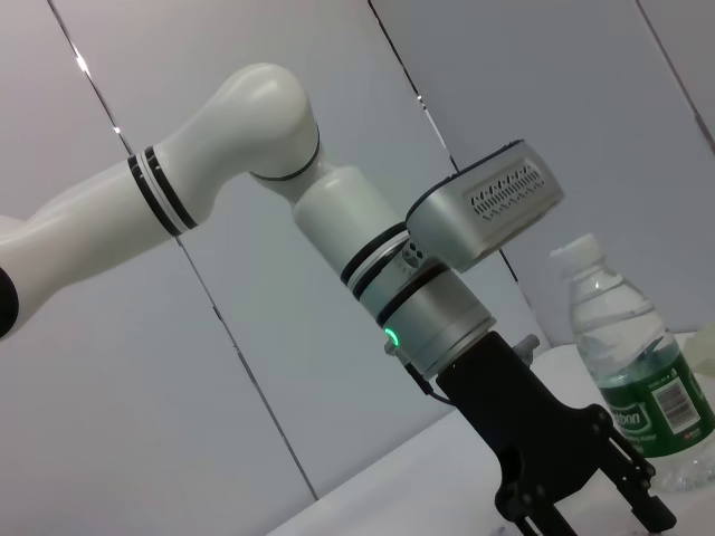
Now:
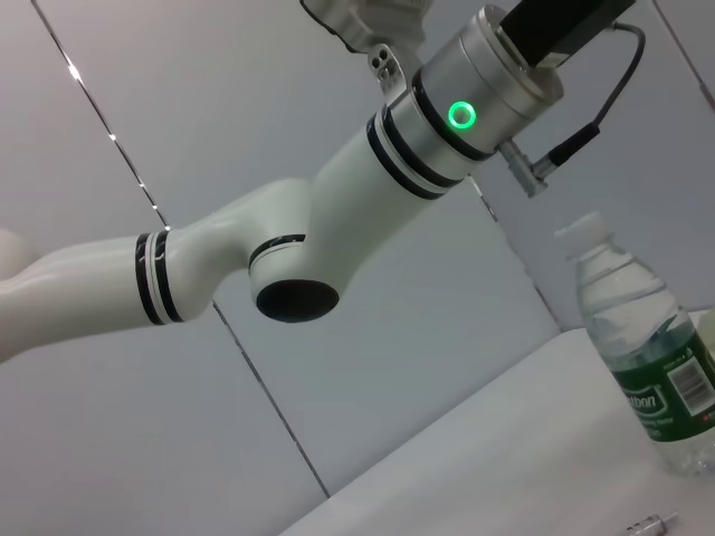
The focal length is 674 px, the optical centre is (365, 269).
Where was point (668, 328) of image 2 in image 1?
[655, 349]
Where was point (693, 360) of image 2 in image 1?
[677, 380]
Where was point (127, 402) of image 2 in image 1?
[123, 397]
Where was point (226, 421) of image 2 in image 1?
[219, 420]
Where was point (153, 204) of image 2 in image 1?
hidden
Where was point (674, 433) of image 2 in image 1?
[656, 450]
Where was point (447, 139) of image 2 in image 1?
moved
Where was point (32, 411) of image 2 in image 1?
[29, 402]
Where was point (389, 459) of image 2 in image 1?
[377, 465]
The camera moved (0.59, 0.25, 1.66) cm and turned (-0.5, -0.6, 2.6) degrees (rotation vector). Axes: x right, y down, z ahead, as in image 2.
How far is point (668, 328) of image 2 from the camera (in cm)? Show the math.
Match in image 1: (655, 349)
Lens distortion: small
With the camera's turn undone = (655, 349) rotated by (0.5, 0.6, -2.6) degrees = (666, 330)
Disparity in x = 666 − 668 = -2 px, too small to triangulate
Estimated depth ≈ 41.7 cm
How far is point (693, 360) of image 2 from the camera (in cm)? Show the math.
Match in image 1: (677, 380)
Lens distortion: small
With the camera's turn undone = (677, 380) rotated by (0.5, 0.6, -2.6) degrees = (690, 360)
Disparity in x = 690 − 693 = -3 px, too small to triangulate
Estimated depth ≈ 41.5 cm
